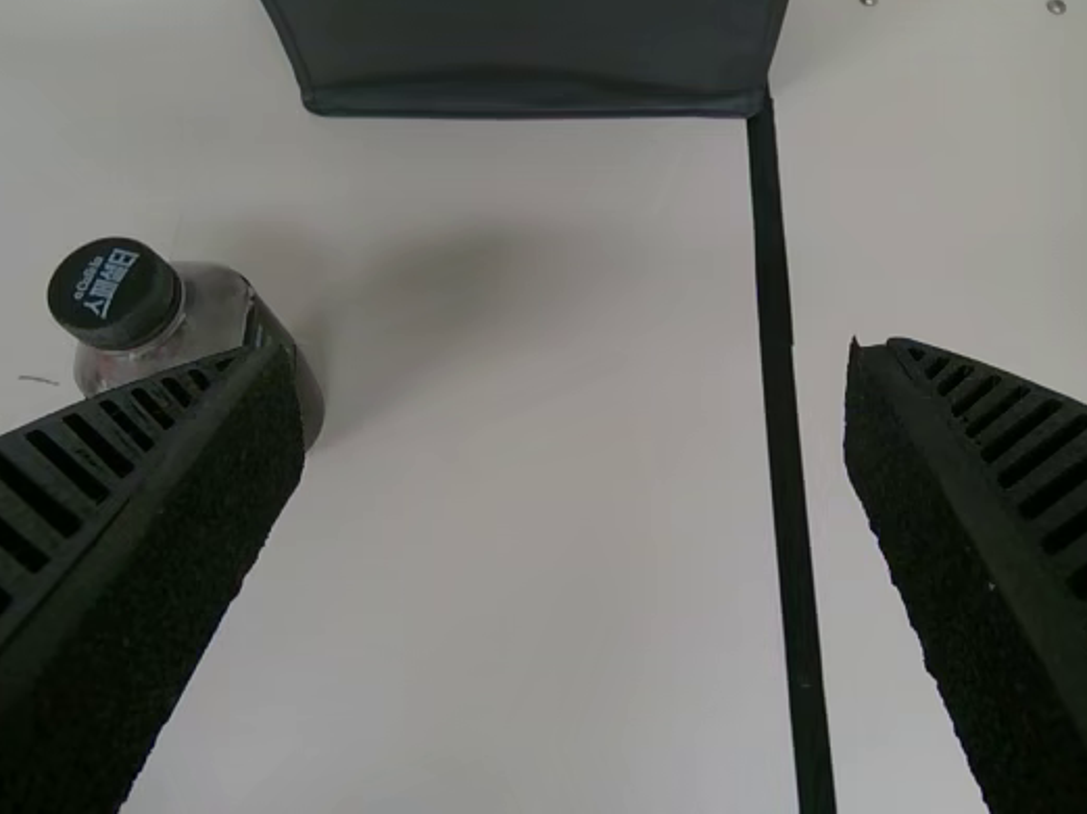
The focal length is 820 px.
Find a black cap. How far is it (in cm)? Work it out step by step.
Position in the image: (113, 293)
Endpoints: (73, 252), (155, 335)
Apparent size = √((155 − 73)² + (335 − 252)²) = 117 px
Real size ≈ 4.3 cm
Depth = focal length × real size ÷ apparent size = 820 × 4.3 ÷ 117 = 30.1 cm
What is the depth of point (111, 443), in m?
0.088
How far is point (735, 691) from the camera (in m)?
0.394
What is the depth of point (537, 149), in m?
0.523
